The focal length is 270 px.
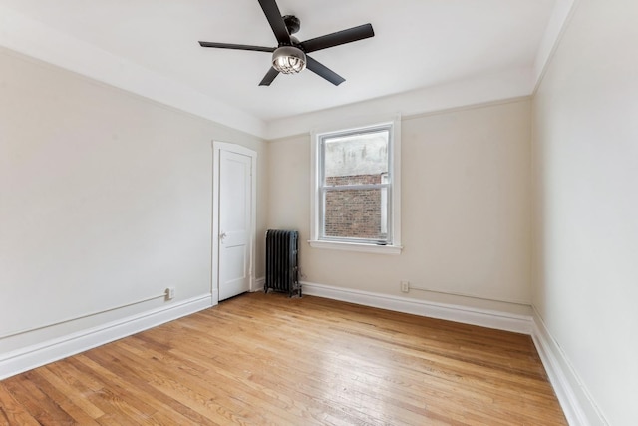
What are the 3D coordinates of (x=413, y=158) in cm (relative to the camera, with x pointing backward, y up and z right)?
(-338, 68, 116)

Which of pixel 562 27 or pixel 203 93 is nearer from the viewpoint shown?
pixel 562 27

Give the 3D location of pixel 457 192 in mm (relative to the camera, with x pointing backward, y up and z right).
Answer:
(-3139, 240, 1581)

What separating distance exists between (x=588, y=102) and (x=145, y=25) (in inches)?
122

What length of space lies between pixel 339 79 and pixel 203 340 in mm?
2801

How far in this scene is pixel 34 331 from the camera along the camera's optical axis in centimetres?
217

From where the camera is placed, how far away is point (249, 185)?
13.9 feet

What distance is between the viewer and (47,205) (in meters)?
2.24

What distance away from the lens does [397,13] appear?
2064 mm

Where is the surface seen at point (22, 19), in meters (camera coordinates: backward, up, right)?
(-2.10, 1.48, -2.27)

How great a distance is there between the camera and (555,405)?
1740mm

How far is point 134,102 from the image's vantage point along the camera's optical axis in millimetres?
2814

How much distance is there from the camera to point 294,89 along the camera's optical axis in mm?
3332

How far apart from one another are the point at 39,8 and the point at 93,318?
8.28 feet

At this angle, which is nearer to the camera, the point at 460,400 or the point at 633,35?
the point at 633,35

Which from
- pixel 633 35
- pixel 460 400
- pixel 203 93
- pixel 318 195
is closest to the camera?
pixel 633 35

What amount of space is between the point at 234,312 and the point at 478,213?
310 centimetres

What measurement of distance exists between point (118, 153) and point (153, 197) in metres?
0.53

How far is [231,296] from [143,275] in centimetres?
133

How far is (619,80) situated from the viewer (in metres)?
1.20

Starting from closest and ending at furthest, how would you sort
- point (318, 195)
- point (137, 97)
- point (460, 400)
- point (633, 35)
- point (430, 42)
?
point (633, 35) → point (460, 400) → point (430, 42) → point (137, 97) → point (318, 195)

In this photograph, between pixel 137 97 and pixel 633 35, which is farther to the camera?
pixel 137 97

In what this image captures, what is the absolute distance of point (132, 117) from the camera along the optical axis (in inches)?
110
